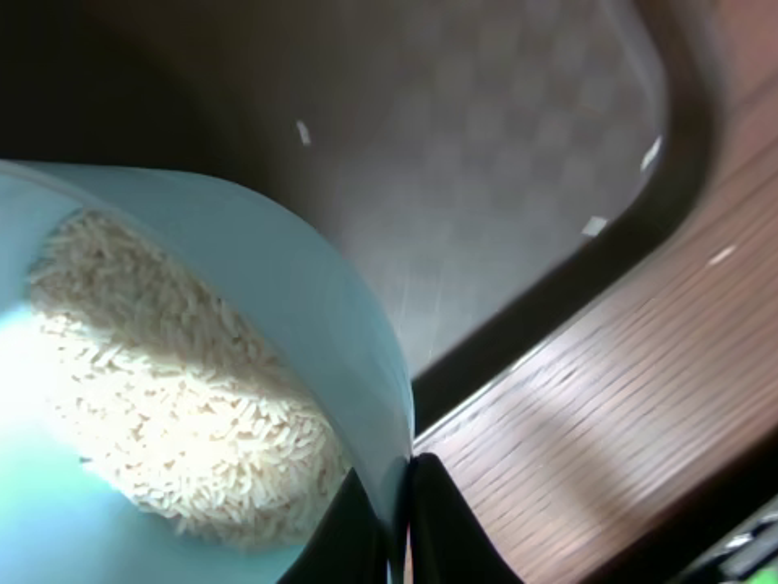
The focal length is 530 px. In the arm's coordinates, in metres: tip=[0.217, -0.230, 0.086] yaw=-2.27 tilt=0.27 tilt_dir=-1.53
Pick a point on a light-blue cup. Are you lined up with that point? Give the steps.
Light-blue cup: at (28, 524)
Going straight down, the gripper lands at: (341, 314)
Error right in the picture ≈ -0.080 m
Error up in the picture ≈ -0.028 m
Picture right, in the arm's axes = (cos(yaw), sin(yaw)) = (cos(-2.27), sin(-2.27)) = (-0.644, -0.765)
Picture up, in the arm's axes = (-sin(yaw), cos(yaw)) = (0.765, -0.644)
Move = error right · picture right + error up · picture up = -0.080 · (-0.644, -0.765) + (-0.028) · (0.765, -0.644) = (0.030, 0.079) m
New position = tip + move = (0.217, -0.230) + (0.030, 0.079) = (0.247, -0.151) m
Length of the move = √(0.030² + 0.079²) = 0.085 m
Lined up (within 0.02 m)? 0.085 ≥ 0.02, so no
